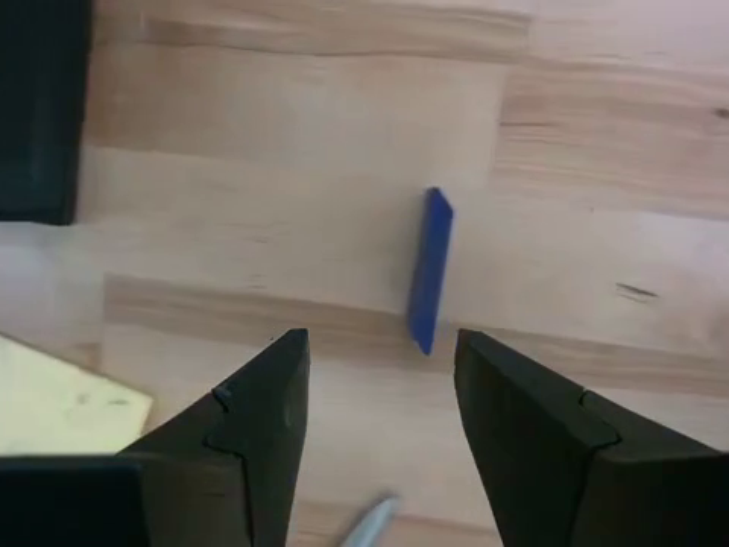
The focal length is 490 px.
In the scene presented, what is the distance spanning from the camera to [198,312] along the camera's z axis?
0.555 ft

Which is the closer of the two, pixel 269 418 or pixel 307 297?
pixel 269 418

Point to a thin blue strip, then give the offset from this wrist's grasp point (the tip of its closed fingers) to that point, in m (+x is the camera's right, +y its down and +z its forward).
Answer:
[430, 271], offset (0.015, -0.018, 0.051)

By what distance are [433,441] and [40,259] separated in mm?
153

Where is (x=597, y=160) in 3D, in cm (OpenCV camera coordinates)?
(7.1, -3.5, 15.4)

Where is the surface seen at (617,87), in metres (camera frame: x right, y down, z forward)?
(0.076, -0.056, 0.150)

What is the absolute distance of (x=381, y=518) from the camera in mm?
174

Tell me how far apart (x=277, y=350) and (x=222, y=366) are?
88mm

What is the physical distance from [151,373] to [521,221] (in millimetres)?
137

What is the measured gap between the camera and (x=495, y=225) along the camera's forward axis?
15.8cm

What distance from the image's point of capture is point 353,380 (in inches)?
6.63

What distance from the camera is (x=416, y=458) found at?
0.559 feet

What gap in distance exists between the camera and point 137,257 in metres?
0.168

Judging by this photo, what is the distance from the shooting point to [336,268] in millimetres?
164

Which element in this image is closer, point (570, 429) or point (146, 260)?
point (570, 429)

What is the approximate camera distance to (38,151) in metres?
0.164

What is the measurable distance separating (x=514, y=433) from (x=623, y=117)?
0.115 m
